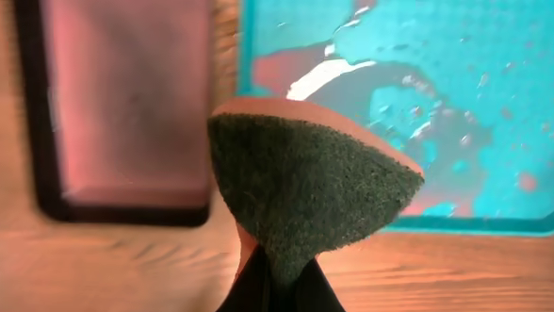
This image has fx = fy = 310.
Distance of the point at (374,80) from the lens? The range from the camera to the point at (374,80) is 33.2 cm.
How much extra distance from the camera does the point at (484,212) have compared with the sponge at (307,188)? The depth of the point at (484,212) exceeds that of the sponge at (307,188) by 29.6 cm.
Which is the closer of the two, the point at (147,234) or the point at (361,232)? Depth-wise, of the point at (147,234) and the point at (361,232), the nearer is the point at (361,232).
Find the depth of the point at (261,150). Looking through the camera, the point at (261,150) is about 7.6 cm away.
